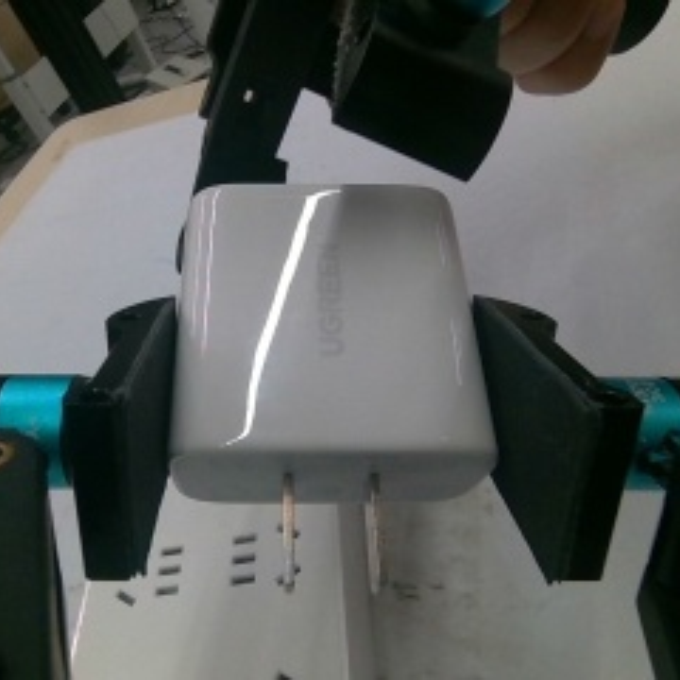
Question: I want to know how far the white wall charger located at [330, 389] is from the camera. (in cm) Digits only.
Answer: 9.2

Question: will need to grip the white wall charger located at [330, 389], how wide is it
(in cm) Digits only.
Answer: 4.6

